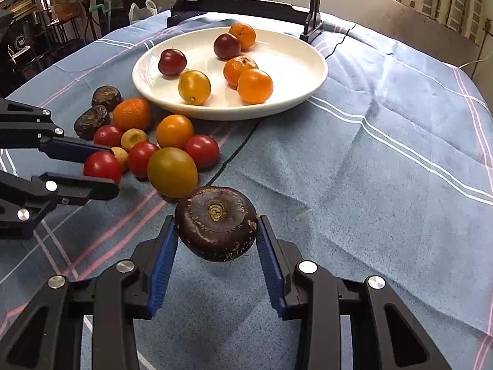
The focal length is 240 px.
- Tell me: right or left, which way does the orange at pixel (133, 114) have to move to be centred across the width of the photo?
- Right
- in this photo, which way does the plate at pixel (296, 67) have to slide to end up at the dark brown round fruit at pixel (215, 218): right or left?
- Left
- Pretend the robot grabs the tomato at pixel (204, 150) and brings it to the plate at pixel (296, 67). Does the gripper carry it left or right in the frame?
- Right
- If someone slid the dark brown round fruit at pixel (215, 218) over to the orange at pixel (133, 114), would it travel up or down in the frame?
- Up
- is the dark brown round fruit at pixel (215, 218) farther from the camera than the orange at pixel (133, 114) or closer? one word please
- Closer
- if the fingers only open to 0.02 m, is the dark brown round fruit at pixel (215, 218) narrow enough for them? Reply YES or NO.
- NO
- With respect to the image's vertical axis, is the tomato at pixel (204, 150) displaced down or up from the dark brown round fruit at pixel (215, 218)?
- Up
